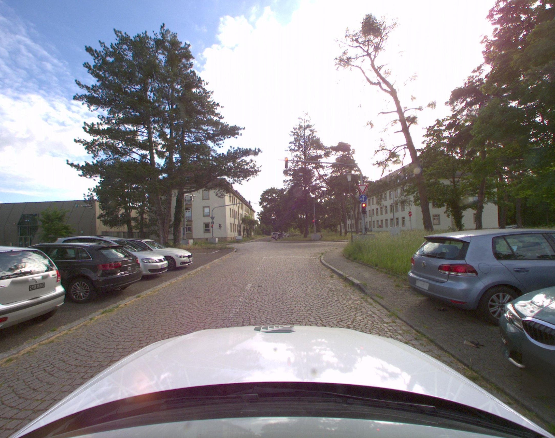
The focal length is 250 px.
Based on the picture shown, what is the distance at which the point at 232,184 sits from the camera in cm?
2123

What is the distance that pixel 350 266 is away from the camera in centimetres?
1010

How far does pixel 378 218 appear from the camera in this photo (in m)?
72.0

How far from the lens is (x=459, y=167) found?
1089 inches

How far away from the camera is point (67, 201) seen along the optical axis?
5268 centimetres

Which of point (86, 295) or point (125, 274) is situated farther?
point (125, 274)

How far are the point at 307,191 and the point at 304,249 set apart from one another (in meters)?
25.5

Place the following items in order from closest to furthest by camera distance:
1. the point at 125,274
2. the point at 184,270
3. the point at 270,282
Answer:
the point at 125,274 < the point at 270,282 < the point at 184,270

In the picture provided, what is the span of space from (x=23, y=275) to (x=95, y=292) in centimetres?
208

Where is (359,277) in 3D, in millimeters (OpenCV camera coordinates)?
(2538, 1797, 7670)

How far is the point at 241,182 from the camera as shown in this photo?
2358cm

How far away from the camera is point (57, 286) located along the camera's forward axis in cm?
450

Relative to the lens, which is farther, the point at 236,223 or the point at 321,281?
the point at 236,223

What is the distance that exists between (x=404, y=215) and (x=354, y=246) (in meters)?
51.0

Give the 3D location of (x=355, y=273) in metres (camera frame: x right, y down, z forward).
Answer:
(2.64, 1.84, 8.33)

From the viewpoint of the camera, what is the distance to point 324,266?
1108cm

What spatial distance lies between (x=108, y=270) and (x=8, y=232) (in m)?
72.2

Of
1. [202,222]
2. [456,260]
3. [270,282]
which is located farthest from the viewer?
[202,222]

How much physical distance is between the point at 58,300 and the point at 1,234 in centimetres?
7394

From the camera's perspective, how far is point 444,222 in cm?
5226

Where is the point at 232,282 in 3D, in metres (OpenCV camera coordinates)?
(-1.42, 2.00, 7.64)

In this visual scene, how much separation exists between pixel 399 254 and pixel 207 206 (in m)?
48.6

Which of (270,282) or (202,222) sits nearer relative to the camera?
(270,282)
